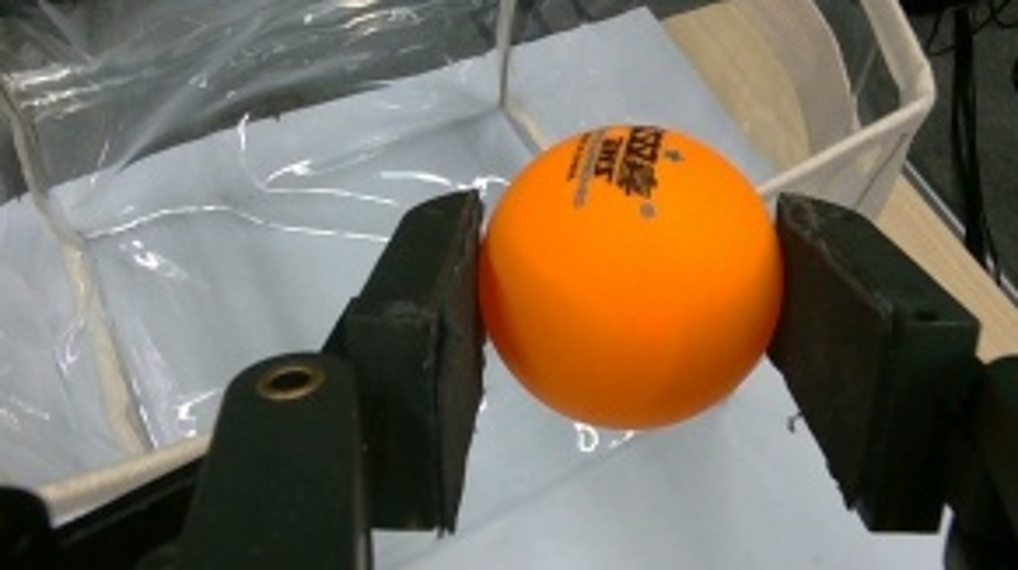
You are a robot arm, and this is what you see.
Which way, left or right, should the orange ball be dragged across the image to reach the bag at pixel (148, 117)?
Answer: left
Is the orange ball too wide for the jaws at an opening of 5 cm?
Answer: no
On the screen, to get to the orange ball, which vertical direction does the bag at pixel (148, 117) need to take?
Answer: down
depth check: moving the bag at pixel (148, 117) to the orange ball, does it go closer to the camera or farther from it?
Answer: closer
